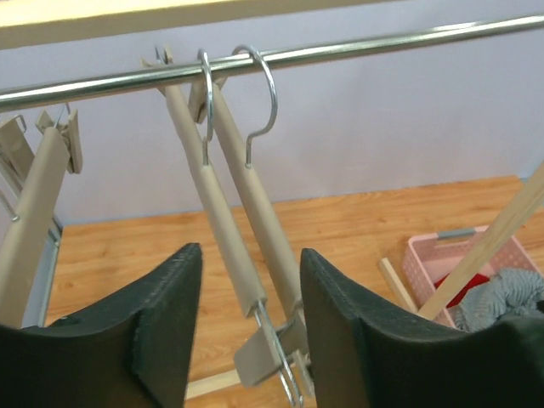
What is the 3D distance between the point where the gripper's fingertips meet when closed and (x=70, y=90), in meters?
0.116

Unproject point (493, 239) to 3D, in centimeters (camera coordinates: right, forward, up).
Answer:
(27.1, 46.6, -4.4)

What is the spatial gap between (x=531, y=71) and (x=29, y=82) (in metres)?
0.880

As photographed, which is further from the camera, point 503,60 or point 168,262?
point 503,60

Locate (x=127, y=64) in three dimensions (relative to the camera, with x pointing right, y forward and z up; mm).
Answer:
(-221, 547, 214)

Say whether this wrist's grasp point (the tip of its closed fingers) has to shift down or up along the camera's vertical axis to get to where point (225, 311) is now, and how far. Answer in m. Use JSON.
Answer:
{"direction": "down", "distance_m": 0.179}

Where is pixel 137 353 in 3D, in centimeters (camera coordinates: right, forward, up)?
(-2.7, 7.1, -3.0)

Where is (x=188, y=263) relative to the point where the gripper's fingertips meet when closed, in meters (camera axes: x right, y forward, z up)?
(-0.018, -0.024, -0.001)

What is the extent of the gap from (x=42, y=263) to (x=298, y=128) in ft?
1.881

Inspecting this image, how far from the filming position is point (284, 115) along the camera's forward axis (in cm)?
67.8

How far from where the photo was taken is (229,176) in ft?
2.495

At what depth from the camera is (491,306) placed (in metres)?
0.586

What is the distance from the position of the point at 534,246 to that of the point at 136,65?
87.1 centimetres

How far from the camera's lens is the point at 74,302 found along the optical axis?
664 mm

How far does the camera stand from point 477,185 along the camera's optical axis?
0.929 m

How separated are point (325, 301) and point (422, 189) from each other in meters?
0.887

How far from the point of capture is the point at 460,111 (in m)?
0.757

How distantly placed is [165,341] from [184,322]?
26mm

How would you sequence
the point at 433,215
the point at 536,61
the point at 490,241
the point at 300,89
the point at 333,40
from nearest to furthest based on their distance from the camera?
1. the point at 490,241
2. the point at 333,40
3. the point at 300,89
4. the point at 536,61
5. the point at 433,215

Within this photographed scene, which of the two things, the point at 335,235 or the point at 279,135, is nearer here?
the point at 279,135

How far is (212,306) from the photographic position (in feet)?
2.227

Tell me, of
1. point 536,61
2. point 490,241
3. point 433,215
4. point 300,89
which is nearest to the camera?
point 490,241

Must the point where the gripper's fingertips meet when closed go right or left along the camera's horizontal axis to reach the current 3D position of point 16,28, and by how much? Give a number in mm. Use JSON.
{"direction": "left", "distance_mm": 98}

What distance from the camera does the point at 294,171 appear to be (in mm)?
793

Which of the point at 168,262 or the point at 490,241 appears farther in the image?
the point at 490,241

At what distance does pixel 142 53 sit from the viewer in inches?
21.33

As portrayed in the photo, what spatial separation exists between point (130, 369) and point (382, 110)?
71.9 cm
